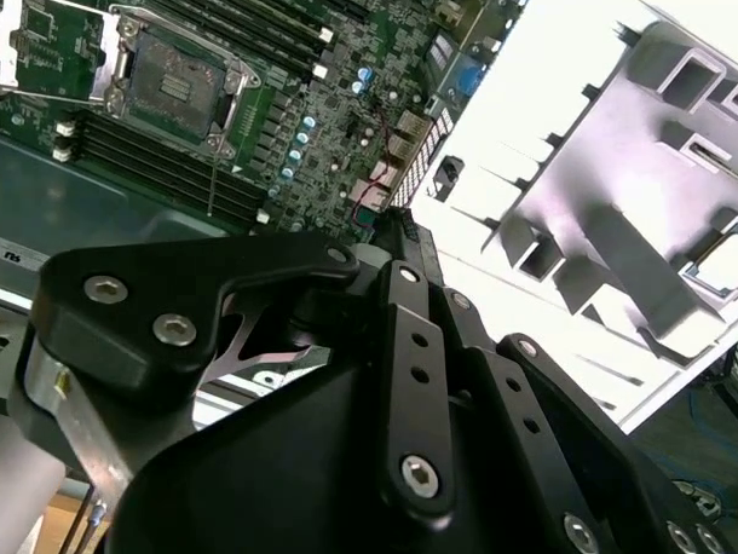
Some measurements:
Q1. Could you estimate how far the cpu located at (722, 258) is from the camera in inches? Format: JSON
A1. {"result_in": 14.9}

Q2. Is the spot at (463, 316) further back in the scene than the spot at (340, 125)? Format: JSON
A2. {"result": false}

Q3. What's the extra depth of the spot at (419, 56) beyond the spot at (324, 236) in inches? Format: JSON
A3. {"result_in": 7.4}

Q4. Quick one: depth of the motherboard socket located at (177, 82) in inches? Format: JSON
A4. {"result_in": 12.7}

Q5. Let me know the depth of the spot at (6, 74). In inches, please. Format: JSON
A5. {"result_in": 11.0}

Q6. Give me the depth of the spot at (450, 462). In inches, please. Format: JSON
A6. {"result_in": 2.8}

